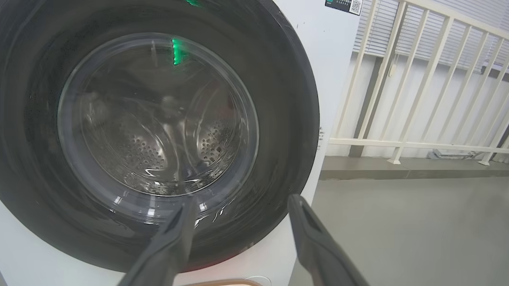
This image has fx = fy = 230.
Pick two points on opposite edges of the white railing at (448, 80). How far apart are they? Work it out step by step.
Physical size: about 83.2 cm
Edges: (428, 148), (468, 17)
Apparent size = sqrt((468 - 428)^2 + (148 - 17)^2) = 137 px
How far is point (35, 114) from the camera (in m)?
0.28
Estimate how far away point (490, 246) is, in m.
0.91
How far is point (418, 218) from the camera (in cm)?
107.9
